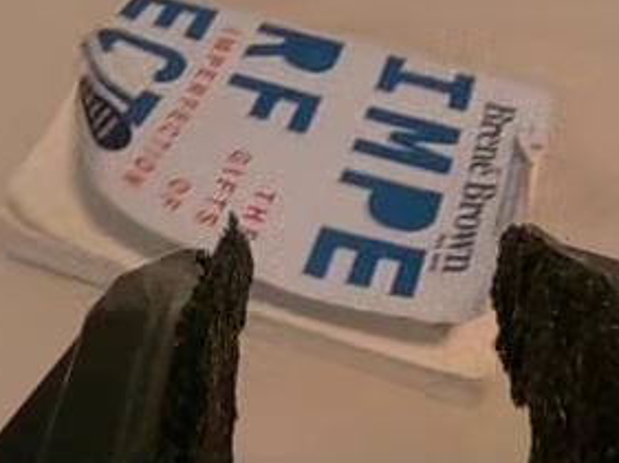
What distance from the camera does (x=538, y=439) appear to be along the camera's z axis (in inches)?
3.82

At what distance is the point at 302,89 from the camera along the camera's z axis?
377mm

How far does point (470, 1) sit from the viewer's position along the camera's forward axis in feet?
1.36

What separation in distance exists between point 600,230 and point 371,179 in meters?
0.09

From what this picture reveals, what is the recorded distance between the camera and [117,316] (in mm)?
79

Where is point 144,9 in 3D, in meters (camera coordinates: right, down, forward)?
(-0.075, -0.101, 0.401)

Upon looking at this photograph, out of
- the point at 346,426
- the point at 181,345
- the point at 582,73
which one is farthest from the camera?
the point at 582,73

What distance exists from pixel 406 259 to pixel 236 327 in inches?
9.26

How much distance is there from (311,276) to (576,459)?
24.0 centimetres

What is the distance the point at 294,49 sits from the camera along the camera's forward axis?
0.39m

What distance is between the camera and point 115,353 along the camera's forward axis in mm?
74

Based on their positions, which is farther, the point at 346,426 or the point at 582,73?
the point at 582,73

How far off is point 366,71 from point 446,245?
0.311 feet

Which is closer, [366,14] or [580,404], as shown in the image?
[580,404]

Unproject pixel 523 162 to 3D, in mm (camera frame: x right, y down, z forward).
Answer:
(86, -28, 362)

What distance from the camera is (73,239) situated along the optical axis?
0.34 m

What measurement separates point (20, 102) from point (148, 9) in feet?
0.23

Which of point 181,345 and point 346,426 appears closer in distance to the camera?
point 181,345

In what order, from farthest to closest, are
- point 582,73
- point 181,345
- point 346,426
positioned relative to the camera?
1. point 582,73
2. point 346,426
3. point 181,345

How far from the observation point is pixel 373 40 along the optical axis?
0.40 m

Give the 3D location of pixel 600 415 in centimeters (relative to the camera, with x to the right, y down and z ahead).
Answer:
(2.5, 1.6, 7.9)

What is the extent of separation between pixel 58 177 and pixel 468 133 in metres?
0.17

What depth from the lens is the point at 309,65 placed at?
1.267 feet
